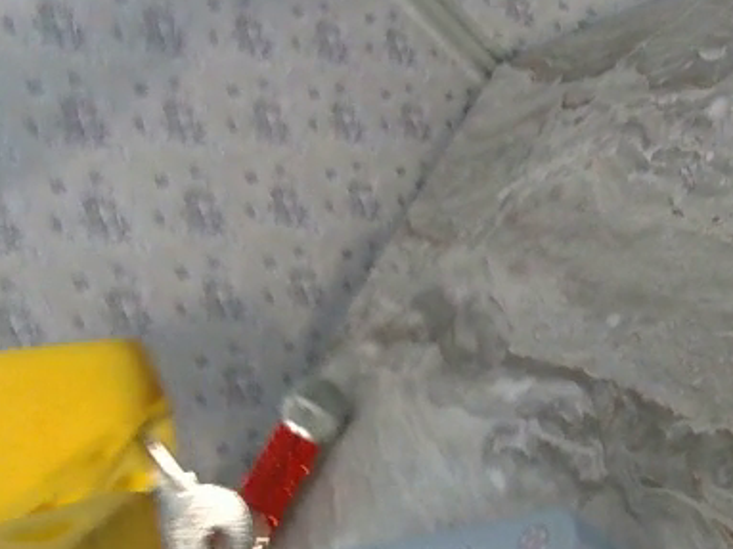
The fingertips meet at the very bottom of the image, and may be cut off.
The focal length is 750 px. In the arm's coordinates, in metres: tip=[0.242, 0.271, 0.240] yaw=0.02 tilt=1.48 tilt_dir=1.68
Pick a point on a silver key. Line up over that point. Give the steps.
Silver key: pixel (203, 523)
Going straight down, the gripper lands: below the picture
Error right in the picture ≈ -0.061 m
Error up in the picture ≈ 0.027 m
Picture right, in the arm's axes = (cos(yaw), sin(yaw)) = (cos(0.02), sin(0.02)) = (1.000, 0.020)
Picture up, in the arm's axes = (-sin(yaw), cos(yaw)) = (-0.020, 1.000)
Move = error right * picture right + error up * picture up = -0.061 * (1.000, 0.020) + 0.027 * (-0.020, 1.000) = (-0.062, 0.026) m
New position = tip + move = (0.242, 0.271) + (-0.062, 0.026) = (0.180, 0.297) m
Distance to move = sqrt((-0.062)^2 + 0.026^2) = 0.067 m
Already lined up (within 0.02 m)? 0.067 >= 0.02, so no
